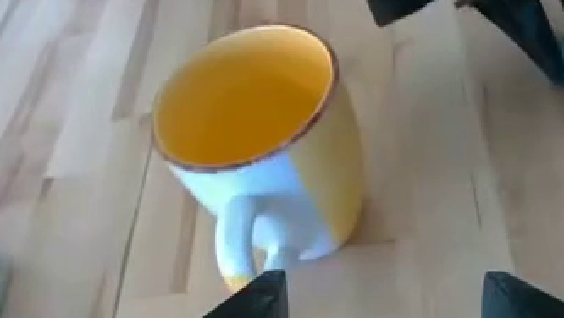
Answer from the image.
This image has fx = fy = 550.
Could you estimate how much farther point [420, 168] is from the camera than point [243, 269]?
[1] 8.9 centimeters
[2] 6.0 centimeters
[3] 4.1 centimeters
[1]
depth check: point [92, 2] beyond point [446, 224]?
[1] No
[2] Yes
[2]
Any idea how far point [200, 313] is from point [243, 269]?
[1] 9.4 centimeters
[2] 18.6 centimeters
[1]
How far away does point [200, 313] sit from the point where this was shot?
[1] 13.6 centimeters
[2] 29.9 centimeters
[2]
